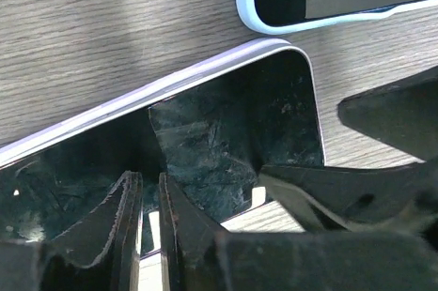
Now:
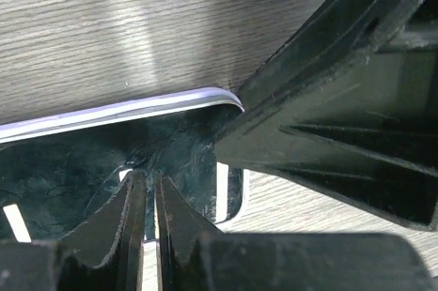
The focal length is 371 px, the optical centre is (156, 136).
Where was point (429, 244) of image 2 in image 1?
hidden
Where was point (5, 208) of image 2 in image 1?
out of view
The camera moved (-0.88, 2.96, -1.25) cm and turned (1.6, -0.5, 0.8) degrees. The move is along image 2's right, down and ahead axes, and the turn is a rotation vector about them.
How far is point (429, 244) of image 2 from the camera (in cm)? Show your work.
In image 1: hidden, so can't triangulate
Depth by eye ≈ 26.0 cm
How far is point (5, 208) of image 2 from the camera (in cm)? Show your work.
In image 1: out of view, so can't triangulate
Depth by eye ≈ 16.4 cm
